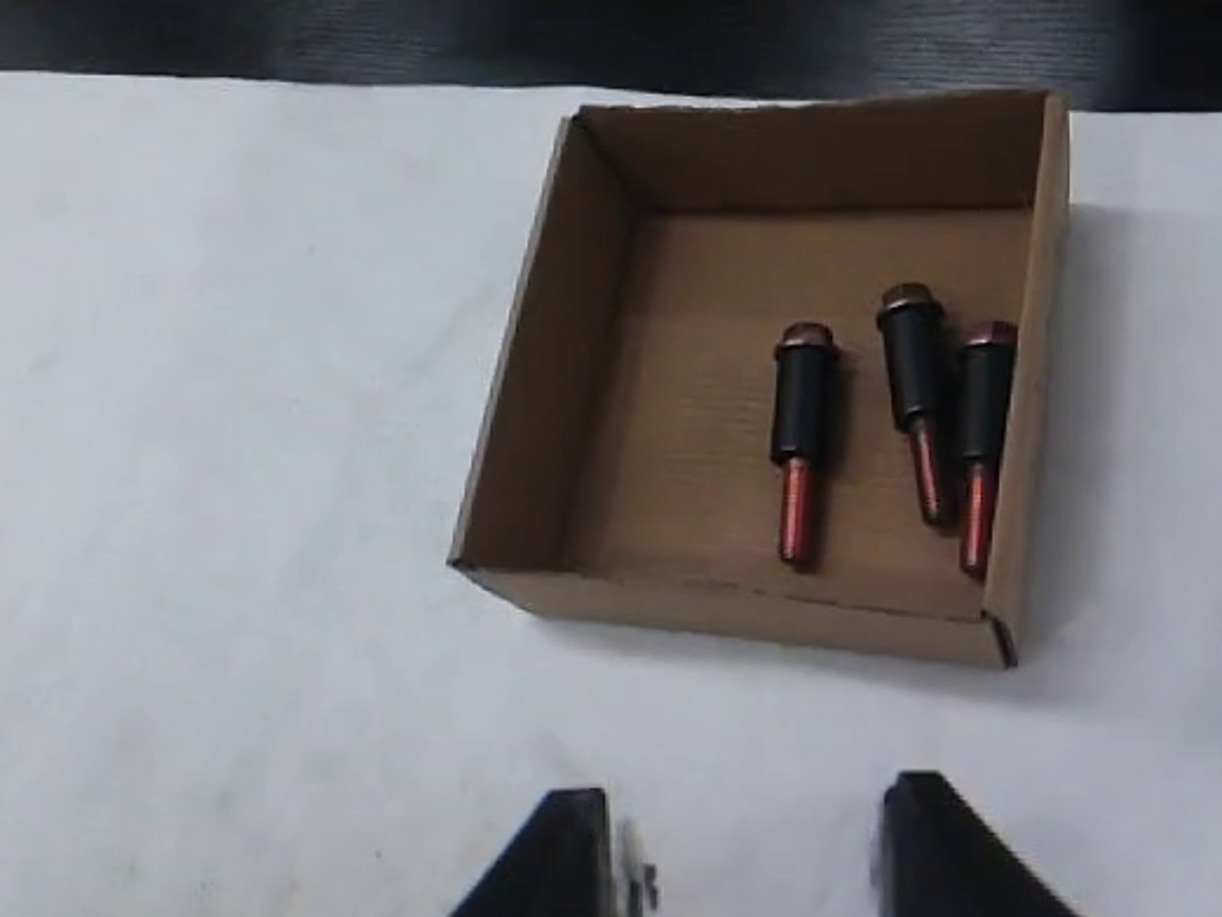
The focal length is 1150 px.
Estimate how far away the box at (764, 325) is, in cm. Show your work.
Real size ≈ 15.5 cm
Endpoints: (731, 633), (789, 106)
Apparent size = √((789 - 731)² + (633 - 106)²) = 530 px
Depth = focal length × real size / apparent size = 1150 × 15.5 / 530 = 33.6 cm
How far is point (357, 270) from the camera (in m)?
0.428
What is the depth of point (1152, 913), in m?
0.281
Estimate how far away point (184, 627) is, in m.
0.393
